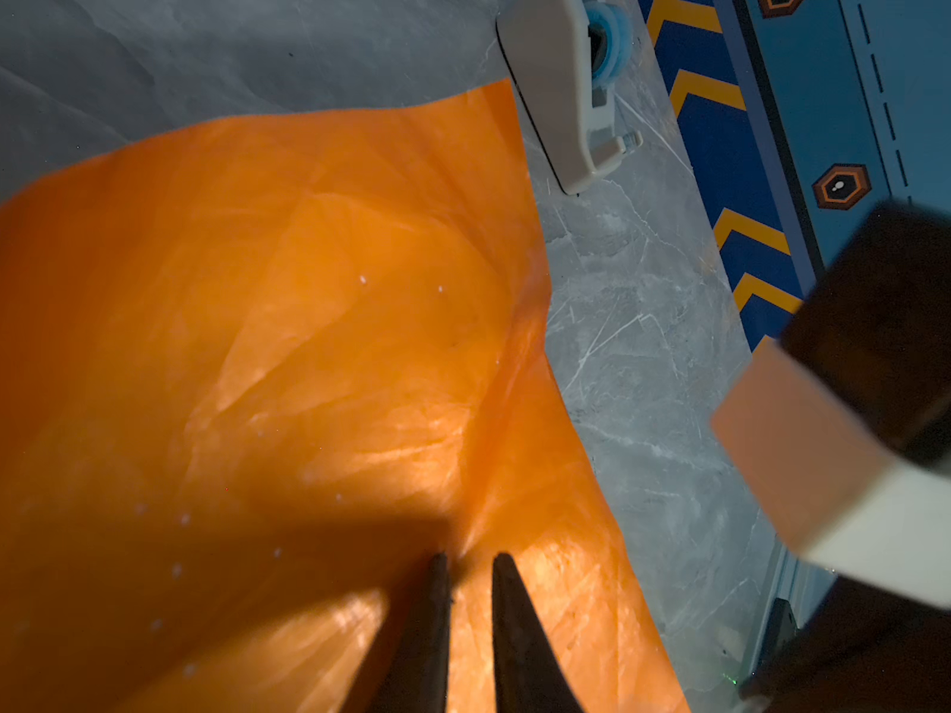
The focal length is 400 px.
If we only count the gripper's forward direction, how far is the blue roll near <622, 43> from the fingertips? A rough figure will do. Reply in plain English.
The approach depth from the fingertips to the blue roll near <622, 43> is about 9 inches.
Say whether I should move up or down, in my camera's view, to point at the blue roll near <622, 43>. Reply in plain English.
In the camera picture, the vertical way to aim at the blue roll near <622, 43> is up.
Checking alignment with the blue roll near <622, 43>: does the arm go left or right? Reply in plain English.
The lateral correction needed for the blue roll near <622, 43> is to the right.
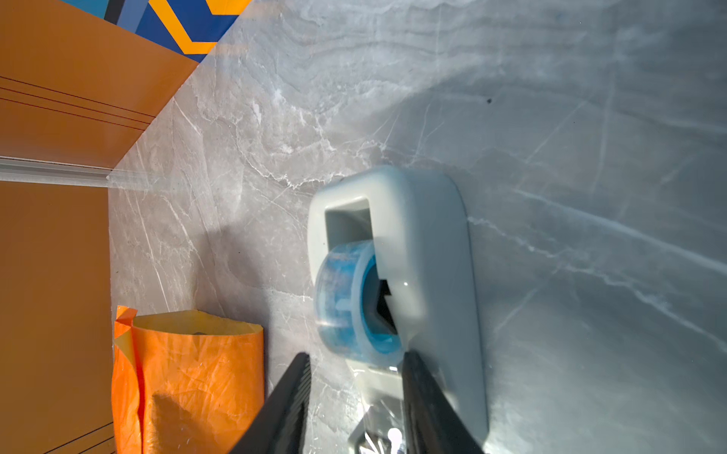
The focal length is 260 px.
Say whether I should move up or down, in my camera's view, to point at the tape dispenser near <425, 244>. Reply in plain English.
In the camera picture, the vertical way to aim at the tape dispenser near <425, 244> is up.
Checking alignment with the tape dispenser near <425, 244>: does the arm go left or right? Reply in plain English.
The lateral correction needed for the tape dispenser near <425, 244> is to the right.
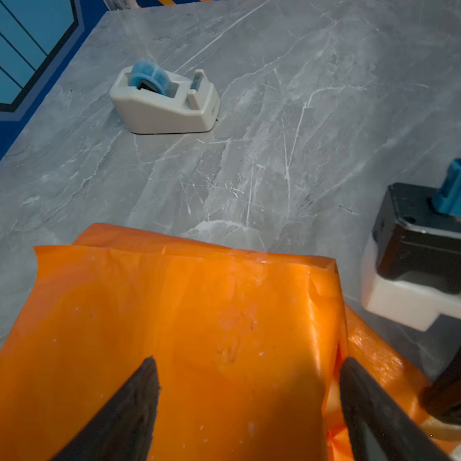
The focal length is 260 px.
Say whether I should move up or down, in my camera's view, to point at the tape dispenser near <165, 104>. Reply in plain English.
In the camera picture, the vertical way to aim at the tape dispenser near <165, 104> is up.
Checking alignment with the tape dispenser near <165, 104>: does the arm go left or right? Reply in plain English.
The lateral correction needed for the tape dispenser near <165, 104> is to the left.
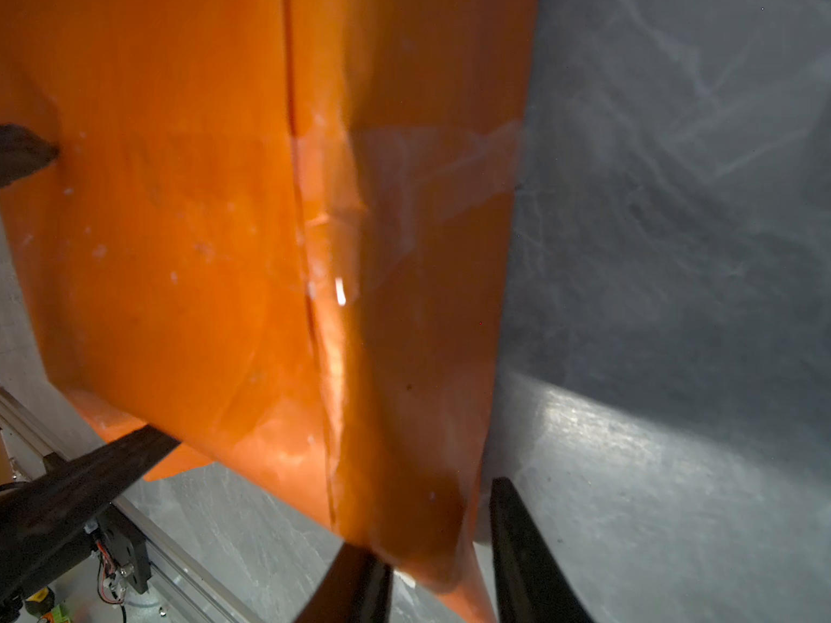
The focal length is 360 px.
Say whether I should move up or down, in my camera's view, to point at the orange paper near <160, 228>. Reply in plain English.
In the camera picture, the vertical way to aim at the orange paper near <160, 228> is up.
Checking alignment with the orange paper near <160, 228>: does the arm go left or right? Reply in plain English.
The lateral correction needed for the orange paper near <160, 228> is to the left.
